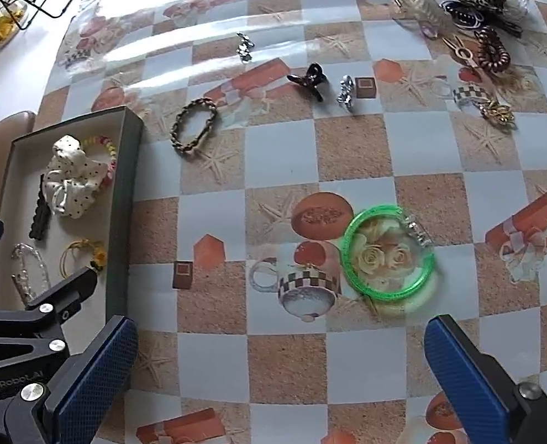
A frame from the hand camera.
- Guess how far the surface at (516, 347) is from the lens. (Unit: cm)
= 22.5
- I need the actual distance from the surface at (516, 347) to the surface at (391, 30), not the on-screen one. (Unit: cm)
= 34.3
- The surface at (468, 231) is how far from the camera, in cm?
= 25.8
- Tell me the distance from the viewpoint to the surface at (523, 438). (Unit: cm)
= 4.8
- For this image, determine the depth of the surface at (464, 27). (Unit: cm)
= 29.2
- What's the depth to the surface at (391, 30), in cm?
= 31.5
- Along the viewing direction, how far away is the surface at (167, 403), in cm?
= 27.5
